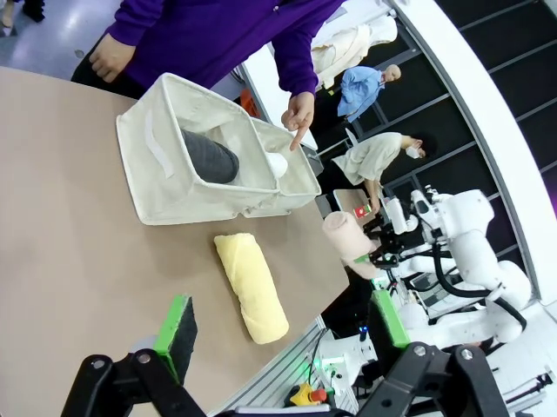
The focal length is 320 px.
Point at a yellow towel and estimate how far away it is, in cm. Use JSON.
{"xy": [240, 254], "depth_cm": 58.1}
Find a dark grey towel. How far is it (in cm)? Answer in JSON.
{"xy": [215, 162], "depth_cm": 60.5}
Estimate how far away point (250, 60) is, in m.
1.39
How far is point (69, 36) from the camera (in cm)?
143.2
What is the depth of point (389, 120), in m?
3.91
